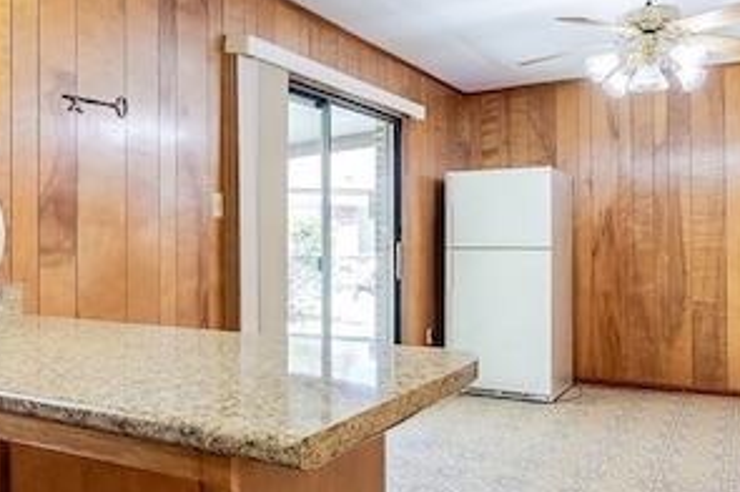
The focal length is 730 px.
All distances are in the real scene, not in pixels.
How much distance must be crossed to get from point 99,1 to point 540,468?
2786 millimetres

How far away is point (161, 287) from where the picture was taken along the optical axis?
2.91 meters

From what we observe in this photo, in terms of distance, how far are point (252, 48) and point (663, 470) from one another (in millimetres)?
2749

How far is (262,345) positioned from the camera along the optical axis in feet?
5.23

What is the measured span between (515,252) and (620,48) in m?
1.70

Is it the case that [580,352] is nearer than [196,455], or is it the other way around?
[196,455]

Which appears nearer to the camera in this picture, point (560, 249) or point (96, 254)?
point (96, 254)

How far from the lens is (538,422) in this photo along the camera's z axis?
4333mm

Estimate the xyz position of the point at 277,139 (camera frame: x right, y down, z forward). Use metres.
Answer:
(-0.44, -0.50, 3.47)

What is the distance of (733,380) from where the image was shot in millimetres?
5095

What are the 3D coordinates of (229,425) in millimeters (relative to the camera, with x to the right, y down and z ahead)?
(-180, 231, 920)

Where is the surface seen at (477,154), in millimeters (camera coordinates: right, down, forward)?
(881, -745, 5996)

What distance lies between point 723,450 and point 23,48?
370 cm

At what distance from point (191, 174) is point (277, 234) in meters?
0.55

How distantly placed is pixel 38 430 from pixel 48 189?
1528 millimetres

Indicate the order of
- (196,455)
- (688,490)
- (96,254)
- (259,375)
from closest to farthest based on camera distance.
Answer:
(196,455), (259,375), (96,254), (688,490)

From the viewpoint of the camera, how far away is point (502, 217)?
5.08 meters

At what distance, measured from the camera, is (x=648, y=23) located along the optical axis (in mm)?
3316

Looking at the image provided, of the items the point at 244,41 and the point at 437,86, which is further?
the point at 437,86

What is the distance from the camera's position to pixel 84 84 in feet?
8.51

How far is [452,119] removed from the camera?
591 centimetres

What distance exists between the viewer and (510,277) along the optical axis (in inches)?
198

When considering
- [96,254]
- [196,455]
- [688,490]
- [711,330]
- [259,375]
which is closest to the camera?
[196,455]
